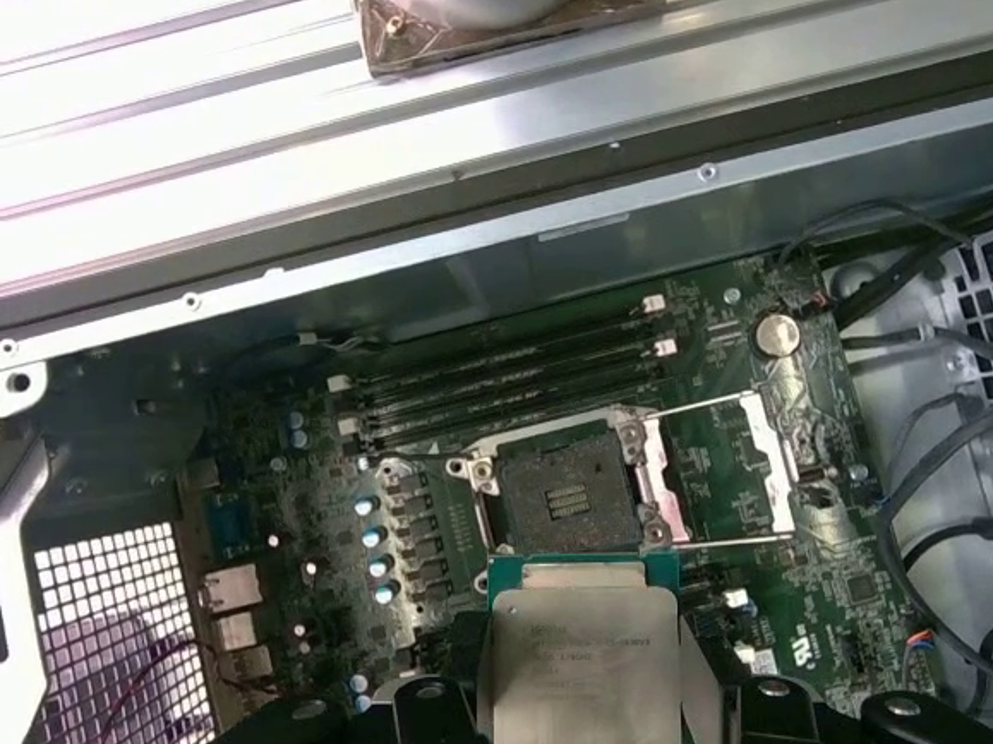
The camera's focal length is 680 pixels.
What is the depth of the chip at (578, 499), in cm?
30.8
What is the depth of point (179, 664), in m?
0.27
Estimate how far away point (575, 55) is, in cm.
35.2
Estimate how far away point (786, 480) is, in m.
0.31
